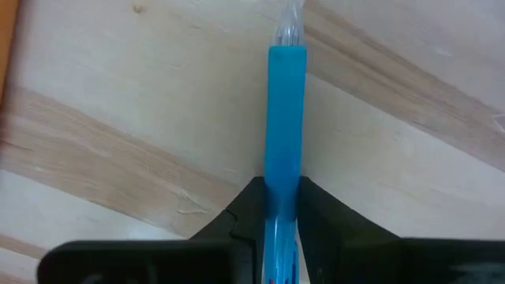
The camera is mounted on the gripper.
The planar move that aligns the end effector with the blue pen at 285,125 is 0 mm to the right and 31 mm up.
